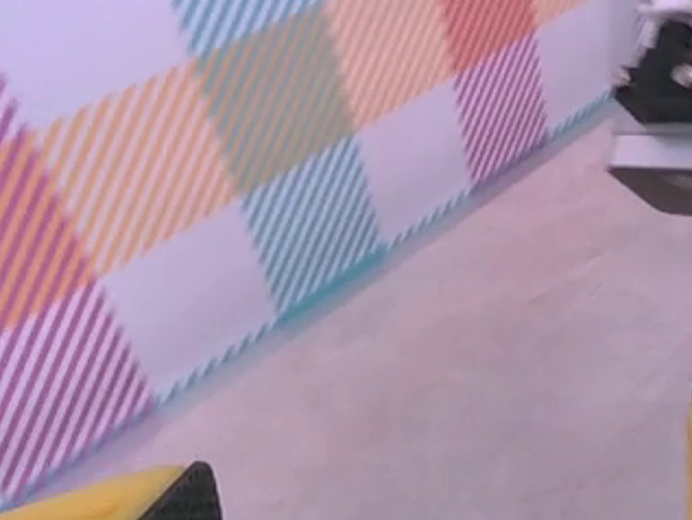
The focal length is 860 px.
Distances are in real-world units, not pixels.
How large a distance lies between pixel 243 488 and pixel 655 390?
0.689 feet

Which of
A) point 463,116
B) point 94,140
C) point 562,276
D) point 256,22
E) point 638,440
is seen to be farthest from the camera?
point 463,116

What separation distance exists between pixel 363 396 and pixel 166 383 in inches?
4.79

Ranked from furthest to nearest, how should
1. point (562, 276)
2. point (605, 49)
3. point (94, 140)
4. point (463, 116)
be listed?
1. point (605, 49)
2. point (463, 116)
3. point (562, 276)
4. point (94, 140)

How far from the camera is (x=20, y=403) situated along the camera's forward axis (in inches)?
18.29

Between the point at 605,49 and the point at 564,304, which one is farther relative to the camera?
the point at 605,49

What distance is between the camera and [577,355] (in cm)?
45.6

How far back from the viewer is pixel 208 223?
49.5 centimetres

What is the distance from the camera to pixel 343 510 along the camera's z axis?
413mm

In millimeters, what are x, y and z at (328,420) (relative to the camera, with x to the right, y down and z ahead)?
(-7, 83, 460)

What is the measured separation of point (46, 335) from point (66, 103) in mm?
119

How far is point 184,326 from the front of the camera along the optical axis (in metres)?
0.51

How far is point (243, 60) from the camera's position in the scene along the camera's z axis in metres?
0.47

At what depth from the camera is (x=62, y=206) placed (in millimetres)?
439

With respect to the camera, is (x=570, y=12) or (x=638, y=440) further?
(x=570, y=12)

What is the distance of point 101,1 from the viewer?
41.2cm

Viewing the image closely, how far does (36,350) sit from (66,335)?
1.6 cm

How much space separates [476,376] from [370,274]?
12.8 cm

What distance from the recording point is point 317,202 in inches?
21.23

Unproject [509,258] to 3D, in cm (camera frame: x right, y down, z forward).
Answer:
(10.3, -0.1, 53.2)

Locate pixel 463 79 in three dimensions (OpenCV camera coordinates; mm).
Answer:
(82, -125, 582)

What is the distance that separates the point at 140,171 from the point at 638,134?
305 mm

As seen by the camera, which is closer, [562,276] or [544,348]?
[544,348]
